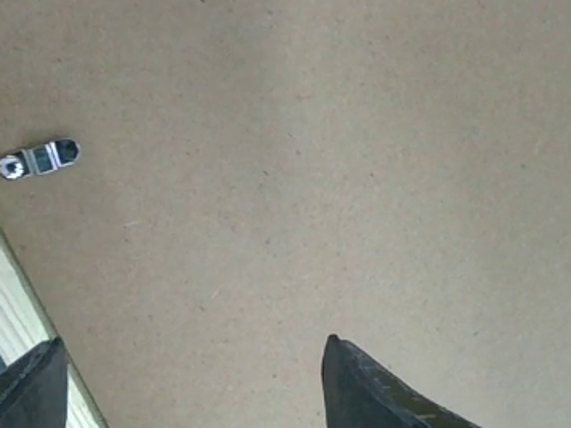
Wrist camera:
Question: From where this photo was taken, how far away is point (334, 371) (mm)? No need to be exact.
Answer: 136 millimeters

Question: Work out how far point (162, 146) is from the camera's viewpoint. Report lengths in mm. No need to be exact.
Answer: 210 millimeters

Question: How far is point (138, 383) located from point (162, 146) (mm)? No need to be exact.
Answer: 80 millimeters

